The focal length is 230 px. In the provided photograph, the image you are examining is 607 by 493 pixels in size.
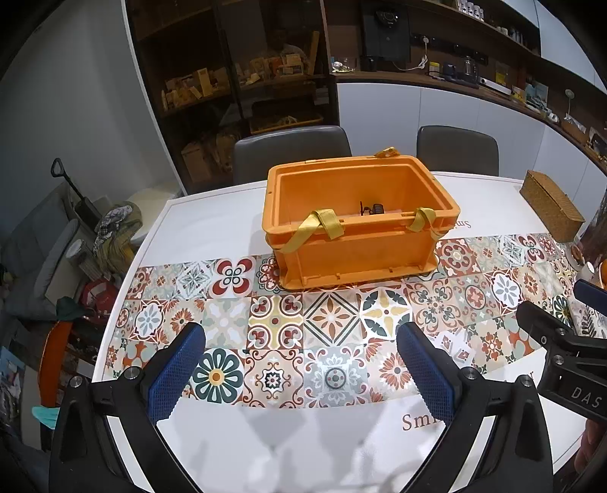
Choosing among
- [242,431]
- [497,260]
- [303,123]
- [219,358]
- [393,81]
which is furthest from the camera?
[303,123]

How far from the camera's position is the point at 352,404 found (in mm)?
262

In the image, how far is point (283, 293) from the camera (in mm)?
405

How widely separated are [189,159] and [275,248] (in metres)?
1.096

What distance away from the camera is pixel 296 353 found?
0.326m

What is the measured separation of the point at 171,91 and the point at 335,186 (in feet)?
3.496

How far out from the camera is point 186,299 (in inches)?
16.40

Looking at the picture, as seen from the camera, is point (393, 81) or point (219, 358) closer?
point (219, 358)

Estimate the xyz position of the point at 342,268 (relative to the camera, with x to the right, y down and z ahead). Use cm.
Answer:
(6.5, 3.6, 38.5)

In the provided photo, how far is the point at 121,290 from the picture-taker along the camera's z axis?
0.443 metres

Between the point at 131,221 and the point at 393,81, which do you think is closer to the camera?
the point at 393,81

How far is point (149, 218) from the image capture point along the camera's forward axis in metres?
1.117

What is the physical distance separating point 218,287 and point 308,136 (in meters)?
0.520

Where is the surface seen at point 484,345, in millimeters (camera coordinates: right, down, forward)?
(304, 160, 276)

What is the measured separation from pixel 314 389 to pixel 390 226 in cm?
25.3

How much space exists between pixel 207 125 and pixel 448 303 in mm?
1487

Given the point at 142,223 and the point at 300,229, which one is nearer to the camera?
the point at 300,229

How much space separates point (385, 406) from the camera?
0.828 ft

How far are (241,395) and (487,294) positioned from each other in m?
0.467

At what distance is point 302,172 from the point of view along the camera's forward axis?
0.428 m

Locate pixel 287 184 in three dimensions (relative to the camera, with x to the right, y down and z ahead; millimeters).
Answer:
(-30, -121, 443)

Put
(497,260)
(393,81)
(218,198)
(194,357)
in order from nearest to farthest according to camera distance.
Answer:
(194,357) → (497,260) → (218,198) → (393,81)

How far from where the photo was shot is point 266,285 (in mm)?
418
